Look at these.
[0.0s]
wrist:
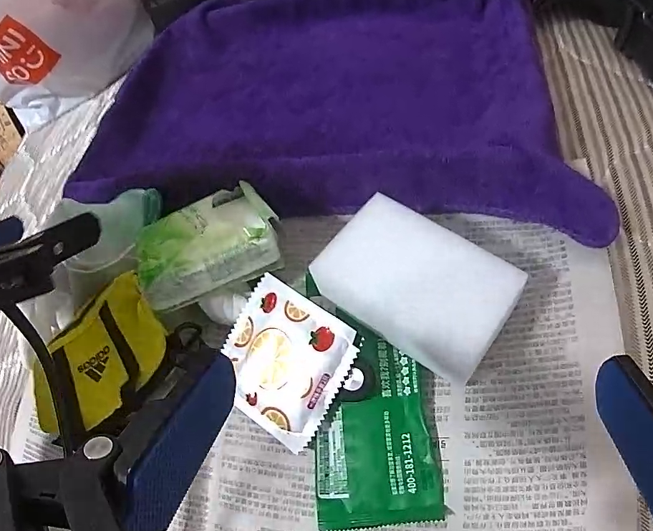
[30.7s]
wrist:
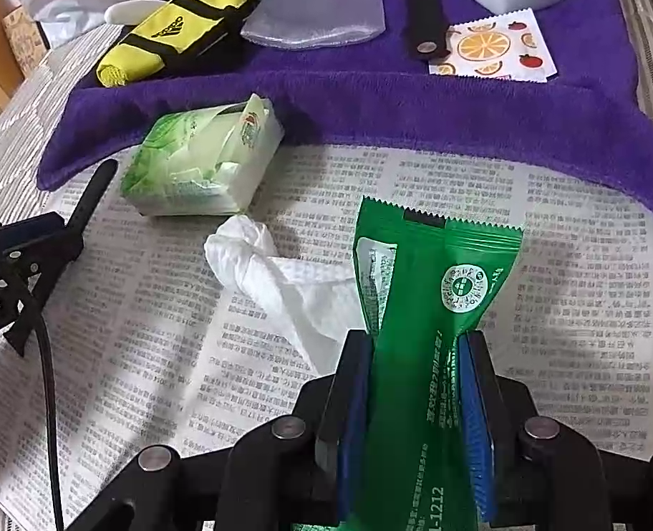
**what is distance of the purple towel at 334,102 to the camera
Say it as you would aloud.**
Nineteen centimetres

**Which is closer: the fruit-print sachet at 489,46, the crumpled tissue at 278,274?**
The crumpled tissue

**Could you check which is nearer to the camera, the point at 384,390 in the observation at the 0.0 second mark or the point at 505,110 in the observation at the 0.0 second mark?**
The point at 384,390 in the observation at the 0.0 second mark

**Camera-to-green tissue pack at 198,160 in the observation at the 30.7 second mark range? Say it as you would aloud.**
Eighteen centimetres

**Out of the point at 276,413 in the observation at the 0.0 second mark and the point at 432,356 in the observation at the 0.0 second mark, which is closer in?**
The point at 432,356 in the observation at the 0.0 second mark

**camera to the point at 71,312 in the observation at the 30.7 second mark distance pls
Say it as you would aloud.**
Twenty-one centimetres

